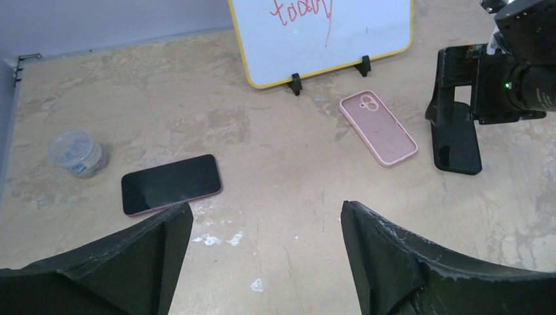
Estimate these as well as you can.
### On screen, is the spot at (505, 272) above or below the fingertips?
In the picture, the spot at (505, 272) is below the fingertips.

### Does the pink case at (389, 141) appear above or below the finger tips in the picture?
The pink case at (389, 141) appears above the finger tips in the picture.

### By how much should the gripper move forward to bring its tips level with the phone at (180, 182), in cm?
Roughly 18.6cm ahead of the tips.

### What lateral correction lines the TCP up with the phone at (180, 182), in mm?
Looks like 149mm left.

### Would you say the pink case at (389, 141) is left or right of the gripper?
Confirmed: right.

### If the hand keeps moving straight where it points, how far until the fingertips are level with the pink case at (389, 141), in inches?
10.8in.

